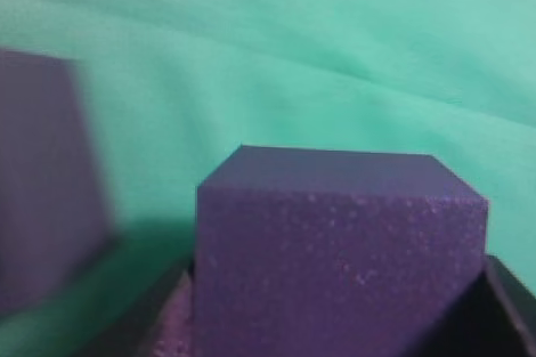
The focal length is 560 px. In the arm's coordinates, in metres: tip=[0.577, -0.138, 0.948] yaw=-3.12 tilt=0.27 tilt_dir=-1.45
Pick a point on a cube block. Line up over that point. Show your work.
Cube block: at (334, 274)
Going straight down, the gripper lands at: (331, 255)
Error right in the image ≈ 0.001 m
Error up in the image ≈ 0.001 m
Image right, in the arm's axes = (cos(yaw), sin(yaw)) = (cos(-3.12), sin(-3.12)) = (-1.000, -0.022)
Image up, in the arm's axes = (-sin(yaw), cos(yaw)) = (0.022, -1.000)
Move = error right * image right + error up * image up = 0.001 * (-1.000, -0.022) + 0.001 * (0.022, -1.000) = (-0.001, -0.001) m
New position = tip + move = (0.577, -0.138) + (-0.001, -0.001) = (0.576, -0.139) m
Distance to move = sqrt((-0.001)^2 + (-0.001)^2) = 0.001 m
Lined up before the move (within 0.02 m)? 0.001 < 0.02, so yes
